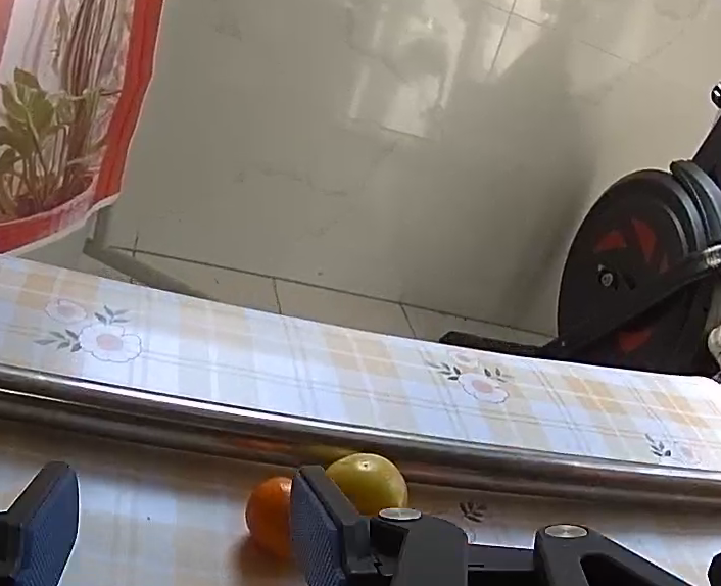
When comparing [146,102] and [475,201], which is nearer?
[146,102]

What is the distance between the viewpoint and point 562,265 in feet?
5.791

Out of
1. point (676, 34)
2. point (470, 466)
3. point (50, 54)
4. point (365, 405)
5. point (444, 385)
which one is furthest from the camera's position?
point (676, 34)

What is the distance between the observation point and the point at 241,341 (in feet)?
1.631

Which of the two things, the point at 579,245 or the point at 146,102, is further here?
the point at 579,245

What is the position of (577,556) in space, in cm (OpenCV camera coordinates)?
(2.9, 3.3, 9.3)

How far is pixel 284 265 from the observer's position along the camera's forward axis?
1.597m

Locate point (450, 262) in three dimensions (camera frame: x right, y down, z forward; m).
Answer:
(0.203, -0.066, 1.701)

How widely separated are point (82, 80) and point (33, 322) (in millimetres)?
692

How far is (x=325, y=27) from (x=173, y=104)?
322mm

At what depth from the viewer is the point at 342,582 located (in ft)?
0.338

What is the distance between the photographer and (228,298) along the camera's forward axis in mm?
1476

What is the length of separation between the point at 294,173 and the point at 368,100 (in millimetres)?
206

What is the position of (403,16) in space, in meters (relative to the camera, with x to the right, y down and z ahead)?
(0.100, -0.524, 1.404)

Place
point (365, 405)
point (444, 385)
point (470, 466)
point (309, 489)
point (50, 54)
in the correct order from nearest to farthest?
point (309, 489) < point (470, 466) < point (365, 405) < point (444, 385) < point (50, 54)

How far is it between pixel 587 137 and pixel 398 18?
1.680 ft

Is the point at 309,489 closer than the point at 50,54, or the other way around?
the point at 309,489

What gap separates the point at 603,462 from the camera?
1.524ft

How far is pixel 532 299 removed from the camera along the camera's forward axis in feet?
5.891

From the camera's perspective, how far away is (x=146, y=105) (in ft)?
4.421

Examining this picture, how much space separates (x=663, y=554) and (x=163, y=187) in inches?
47.30

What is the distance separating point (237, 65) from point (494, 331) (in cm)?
84.1

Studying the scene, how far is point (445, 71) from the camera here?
1479 millimetres
